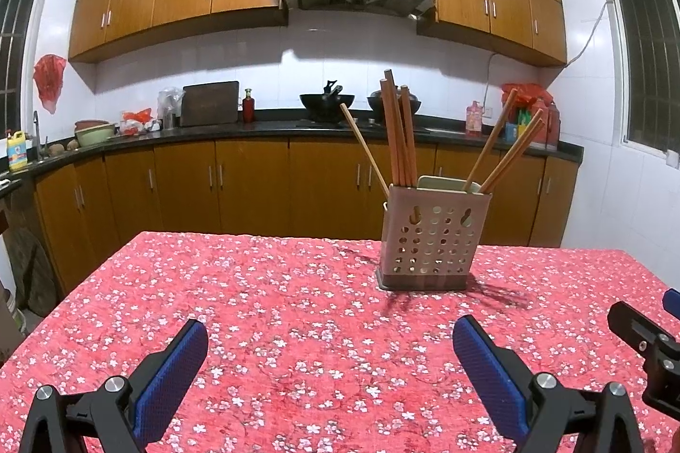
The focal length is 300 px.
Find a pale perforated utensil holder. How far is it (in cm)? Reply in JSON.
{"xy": [433, 223], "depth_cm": 34.7}
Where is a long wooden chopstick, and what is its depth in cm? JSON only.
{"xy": [532, 128], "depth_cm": 26.1}
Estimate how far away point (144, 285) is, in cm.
35.6
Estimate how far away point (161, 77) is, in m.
1.662
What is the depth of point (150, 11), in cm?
116.4
